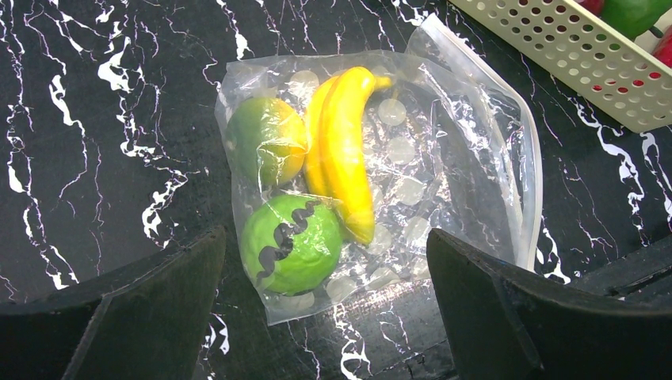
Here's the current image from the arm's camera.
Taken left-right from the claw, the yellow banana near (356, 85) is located 1 inch right.
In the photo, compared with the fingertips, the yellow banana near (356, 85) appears higher.
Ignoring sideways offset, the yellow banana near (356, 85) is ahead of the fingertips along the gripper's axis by 7 inches.
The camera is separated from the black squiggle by 10 inches.
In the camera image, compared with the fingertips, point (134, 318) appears lower.
